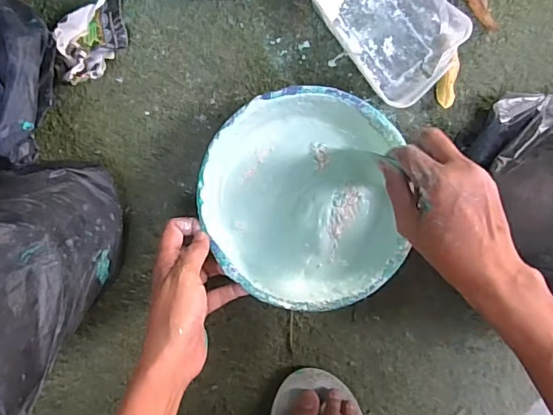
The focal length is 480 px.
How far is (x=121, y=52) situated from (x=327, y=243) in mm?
279

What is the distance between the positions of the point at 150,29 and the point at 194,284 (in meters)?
0.271

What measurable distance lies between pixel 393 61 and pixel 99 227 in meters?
0.343

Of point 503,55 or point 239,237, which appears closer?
point 239,237

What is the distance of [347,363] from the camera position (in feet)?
1.718

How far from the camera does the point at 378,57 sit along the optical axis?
0.510 metres

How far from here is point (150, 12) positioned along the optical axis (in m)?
0.476

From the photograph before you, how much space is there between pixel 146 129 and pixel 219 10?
145mm

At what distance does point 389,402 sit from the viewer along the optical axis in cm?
52.8

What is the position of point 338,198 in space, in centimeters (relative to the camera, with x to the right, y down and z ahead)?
(6.1, -0.9, 47.5)

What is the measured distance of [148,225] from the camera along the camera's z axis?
0.486m

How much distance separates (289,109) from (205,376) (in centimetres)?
28.4

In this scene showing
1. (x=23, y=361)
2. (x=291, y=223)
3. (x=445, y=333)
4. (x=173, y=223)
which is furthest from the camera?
(x=445, y=333)

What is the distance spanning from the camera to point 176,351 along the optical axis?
1.142ft

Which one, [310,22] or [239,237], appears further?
[310,22]

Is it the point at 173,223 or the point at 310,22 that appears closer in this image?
the point at 173,223

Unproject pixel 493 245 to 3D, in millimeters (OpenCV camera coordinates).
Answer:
(150, 26, 344)

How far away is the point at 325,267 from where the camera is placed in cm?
47.1

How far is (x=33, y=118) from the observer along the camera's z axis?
0.362 meters

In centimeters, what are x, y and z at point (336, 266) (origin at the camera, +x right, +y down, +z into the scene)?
(5.8, 5.7, 47.1)

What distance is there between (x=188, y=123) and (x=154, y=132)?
0.120ft

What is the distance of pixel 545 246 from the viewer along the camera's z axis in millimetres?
409

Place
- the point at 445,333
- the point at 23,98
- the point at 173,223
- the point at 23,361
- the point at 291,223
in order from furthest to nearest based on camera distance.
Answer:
the point at 445,333 > the point at 291,223 > the point at 173,223 > the point at 23,98 > the point at 23,361
